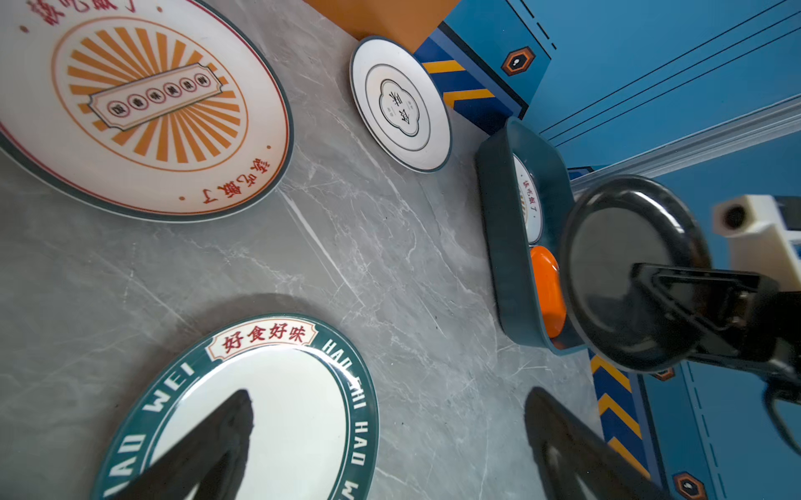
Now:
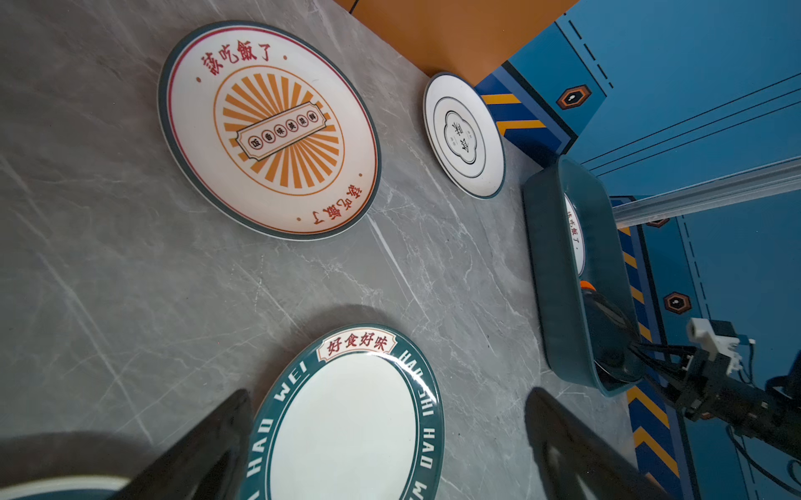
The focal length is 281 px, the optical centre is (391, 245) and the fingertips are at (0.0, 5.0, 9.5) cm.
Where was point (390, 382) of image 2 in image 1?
[312, 376]
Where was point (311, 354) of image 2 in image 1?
[198, 354]
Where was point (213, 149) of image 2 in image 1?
[52, 117]
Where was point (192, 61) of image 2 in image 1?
out of view
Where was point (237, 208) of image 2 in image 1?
[87, 188]
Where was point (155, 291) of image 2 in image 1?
out of view
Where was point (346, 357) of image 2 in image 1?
[251, 353]
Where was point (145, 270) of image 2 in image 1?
out of view
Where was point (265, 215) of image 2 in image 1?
[131, 194]
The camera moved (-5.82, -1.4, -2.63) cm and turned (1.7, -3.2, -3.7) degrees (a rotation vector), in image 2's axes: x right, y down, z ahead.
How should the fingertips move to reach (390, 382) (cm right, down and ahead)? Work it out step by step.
In image 1: (312, 376)
Lens distortion: small
Without the rotation = (312, 376) rotated by (-1.7, 3.2, 3.7) degrees = (319, 379)
Shift in x = 319 - 390 = -71 px
Pixels from centre = 319 - 391 = -72 px
Depth = (focal length * move right - pixels from centre * move ahead) / shift = (281 * (-5.82) - (-72) * (-2.63)) / (-71) = (-1635.42 - 189.36) / (-71) = -1824.78 / (-71) = 25.7 cm
Right of the camera ~ -0.1 cm
Down from the camera ~ 11.8 cm
From the fingertips = (right, down, depth) - fingertips = (-0.1, 11.8, 25.7) - (0.0, 5.0, 9.5) = (-0.1, 6.8, 16.2) cm
Between the fingers? no
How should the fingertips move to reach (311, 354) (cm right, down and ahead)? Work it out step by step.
In image 1: (198, 354)
Lens distortion: small
Without the rotation = (198, 354) rotated by (-1.7, 3.2, 3.7) degrees = (212, 348)
Shift in x = 212 - 311 = -99 px
Pixels from centre = 212 - 391 = -179 px
Depth = (focal length * move right - pixels from centre * move ahead) / shift = (281 * (-5.82) - (-179) * (-2.63)) / (-99) = (-1635.42 - 470.77) / (-99) = -2106.19 / (-99) = 21.3 cm
Right of the camera ~ -6.1 cm
Down from the camera ~ 7.8 cm
From the fingertips = (right, down, depth) - fingertips = (-6.1, 7.8, 21.3) - (0.0, 5.0, 9.5) = (-6.1, 2.8, 11.8) cm
Between the fingers? no
